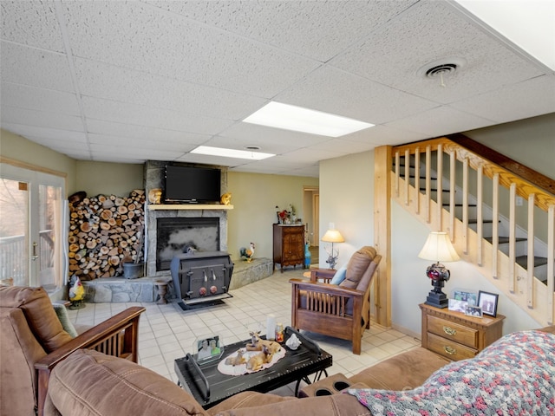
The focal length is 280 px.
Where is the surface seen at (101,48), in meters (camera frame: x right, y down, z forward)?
(-0.88, -0.79, 1.42)

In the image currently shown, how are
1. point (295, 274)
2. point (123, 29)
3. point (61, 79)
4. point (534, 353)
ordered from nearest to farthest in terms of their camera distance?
point (534, 353) → point (123, 29) → point (61, 79) → point (295, 274)

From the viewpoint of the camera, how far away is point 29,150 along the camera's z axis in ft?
10.9

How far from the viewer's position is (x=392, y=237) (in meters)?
3.68

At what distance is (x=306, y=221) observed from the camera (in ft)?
27.9

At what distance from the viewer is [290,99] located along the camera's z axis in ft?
6.79

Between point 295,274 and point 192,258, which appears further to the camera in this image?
point 295,274

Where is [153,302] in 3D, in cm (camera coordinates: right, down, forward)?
(-202, 153, 462)

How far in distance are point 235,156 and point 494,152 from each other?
3462mm

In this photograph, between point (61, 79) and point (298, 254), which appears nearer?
point (61, 79)

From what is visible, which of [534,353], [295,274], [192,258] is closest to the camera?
[534,353]

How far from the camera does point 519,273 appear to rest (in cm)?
259

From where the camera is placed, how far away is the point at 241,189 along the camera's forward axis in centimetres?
658

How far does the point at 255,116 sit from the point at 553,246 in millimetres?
2874

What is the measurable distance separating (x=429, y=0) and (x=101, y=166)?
549 cm

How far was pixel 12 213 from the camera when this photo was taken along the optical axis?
3031mm

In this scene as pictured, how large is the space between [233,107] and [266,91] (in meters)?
0.41

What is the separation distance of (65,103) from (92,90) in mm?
447

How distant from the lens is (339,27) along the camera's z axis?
1.25m

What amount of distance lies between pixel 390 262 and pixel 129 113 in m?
3.36

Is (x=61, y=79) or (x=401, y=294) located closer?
(x=61, y=79)

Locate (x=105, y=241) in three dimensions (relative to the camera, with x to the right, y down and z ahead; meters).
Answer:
(-2.99, 0.58, 4.93)

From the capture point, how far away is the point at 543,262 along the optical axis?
9.37ft
